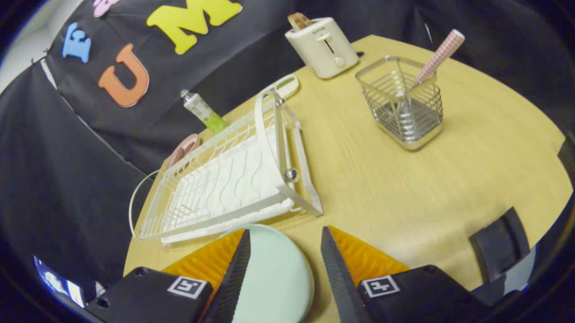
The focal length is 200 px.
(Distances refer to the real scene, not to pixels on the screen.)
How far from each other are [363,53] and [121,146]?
124.2cm

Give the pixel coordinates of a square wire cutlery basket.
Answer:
[404, 102]

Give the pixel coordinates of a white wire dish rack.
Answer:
[232,179]

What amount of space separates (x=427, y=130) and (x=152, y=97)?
962mm

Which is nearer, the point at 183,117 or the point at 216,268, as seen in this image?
the point at 216,268

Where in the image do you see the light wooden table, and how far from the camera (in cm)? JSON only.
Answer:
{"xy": [415, 198], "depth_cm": 17.4}

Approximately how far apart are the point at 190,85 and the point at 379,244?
2.796 feet

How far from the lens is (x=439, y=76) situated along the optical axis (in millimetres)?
256

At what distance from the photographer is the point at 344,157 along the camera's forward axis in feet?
0.905

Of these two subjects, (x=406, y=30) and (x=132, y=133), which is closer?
(x=406, y=30)

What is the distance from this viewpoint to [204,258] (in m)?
0.095

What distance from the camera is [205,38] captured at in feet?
1.897

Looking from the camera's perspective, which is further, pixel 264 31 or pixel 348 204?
pixel 264 31

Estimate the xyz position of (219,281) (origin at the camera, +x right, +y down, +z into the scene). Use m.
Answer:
(-0.031, 0.065, 0.075)

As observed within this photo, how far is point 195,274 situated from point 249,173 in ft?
0.952

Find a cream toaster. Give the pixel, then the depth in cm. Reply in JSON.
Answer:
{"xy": [324, 45], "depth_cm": 39.7}

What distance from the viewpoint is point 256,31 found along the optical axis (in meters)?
0.589

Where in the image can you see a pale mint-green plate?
(273, 286)

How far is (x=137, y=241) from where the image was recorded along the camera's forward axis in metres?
0.473

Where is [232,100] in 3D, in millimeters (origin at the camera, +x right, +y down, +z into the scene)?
(-227, -288, 785)

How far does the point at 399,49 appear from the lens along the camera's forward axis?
40.0cm

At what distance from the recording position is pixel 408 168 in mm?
202

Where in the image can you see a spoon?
(437, 59)
